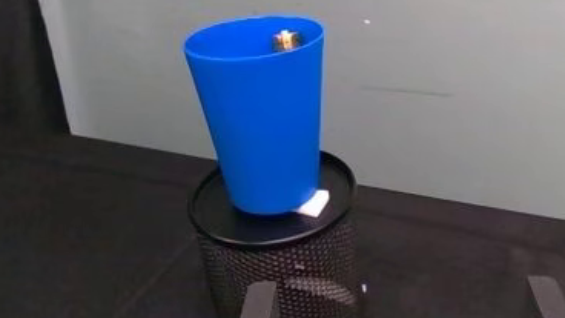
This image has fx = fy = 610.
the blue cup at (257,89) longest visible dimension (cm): 9.5
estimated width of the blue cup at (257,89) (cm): 5.1
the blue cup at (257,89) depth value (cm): 24.8
